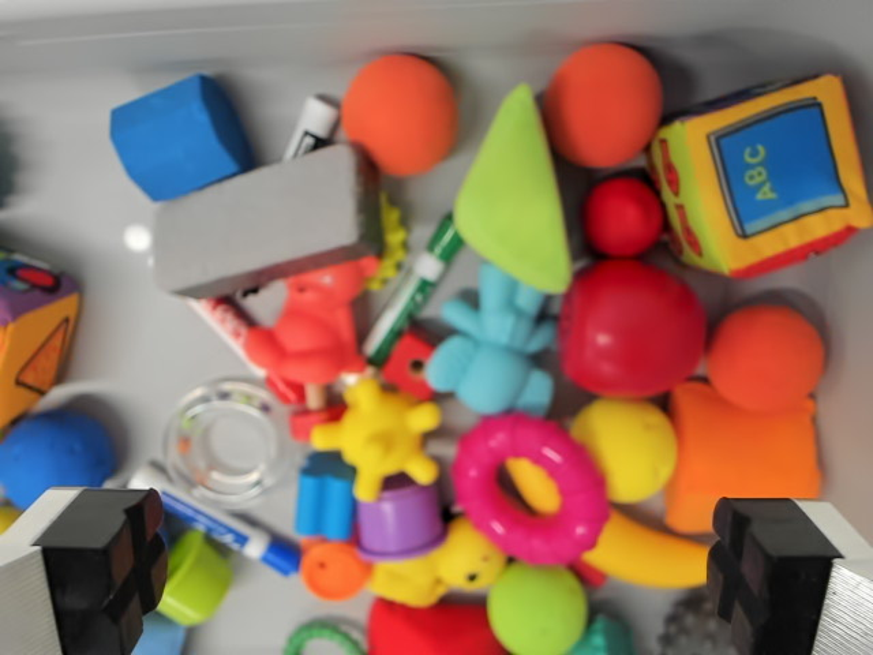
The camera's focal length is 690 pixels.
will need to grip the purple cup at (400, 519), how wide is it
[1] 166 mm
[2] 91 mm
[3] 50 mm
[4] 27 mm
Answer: [3]
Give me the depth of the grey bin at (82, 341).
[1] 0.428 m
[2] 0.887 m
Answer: [1]
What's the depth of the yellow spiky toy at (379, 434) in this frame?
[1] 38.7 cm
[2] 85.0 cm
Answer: [1]
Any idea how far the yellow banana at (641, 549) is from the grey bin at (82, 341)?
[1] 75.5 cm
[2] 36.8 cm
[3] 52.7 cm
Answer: [2]
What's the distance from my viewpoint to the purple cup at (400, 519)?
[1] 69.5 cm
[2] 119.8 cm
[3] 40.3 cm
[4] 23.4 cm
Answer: [3]
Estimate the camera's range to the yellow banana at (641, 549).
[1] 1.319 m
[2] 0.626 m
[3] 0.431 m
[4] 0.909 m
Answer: [3]
